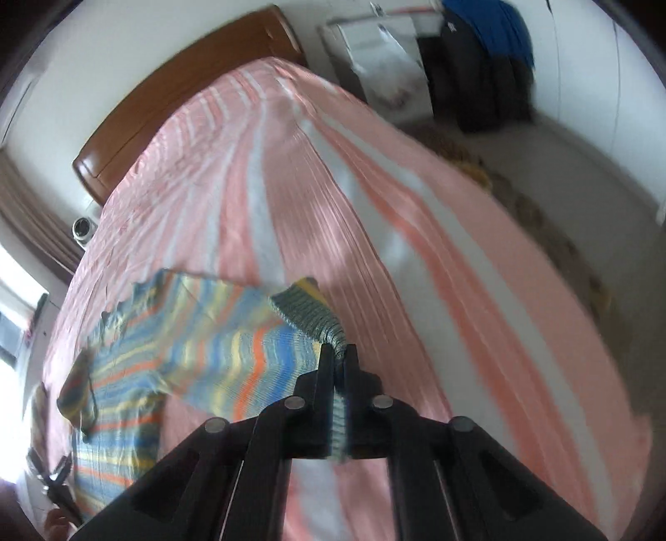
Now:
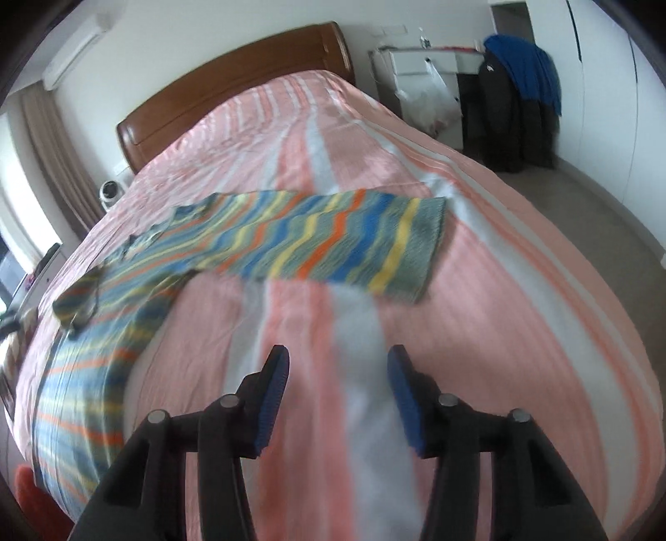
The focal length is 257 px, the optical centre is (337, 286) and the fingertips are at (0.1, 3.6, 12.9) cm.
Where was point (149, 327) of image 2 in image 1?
[149, 455]
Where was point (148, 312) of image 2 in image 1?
[143, 440]
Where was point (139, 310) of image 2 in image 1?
[135, 433]
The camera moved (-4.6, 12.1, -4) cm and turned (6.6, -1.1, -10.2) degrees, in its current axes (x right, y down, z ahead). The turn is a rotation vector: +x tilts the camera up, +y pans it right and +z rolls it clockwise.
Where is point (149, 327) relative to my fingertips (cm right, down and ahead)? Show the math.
Match in image 1: (149, 455)
Lens distortion: too large to triangulate
Depth ≈ 19.7 cm
Right of the camera ≈ -18.1 cm
Down from the camera ≈ 3.9 cm
Offset = (right, down, depth) - fingertips = (-18.1, 3.9, 19.7) - (0.1, 3.6, 12.9) = (-18.2, 0.3, 6.8) cm
Would the fingertips close on that exact spot? no
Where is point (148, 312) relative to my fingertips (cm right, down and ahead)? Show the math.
Match in image 1: (143, 440)
Lens distortion: too large to triangulate
Depth ≈ 20.7 cm
Right of the camera ≈ -19.1 cm
Down from the camera ≈ 2.6 cm
Offset = (right, down, depth) - fingertips = (-19.1, 2.6, 20.7) - (0.1, 3.6, 12.9) = (-19.2, -1.0, 7.8) cm
Would the fingertips close on that exact spot? no
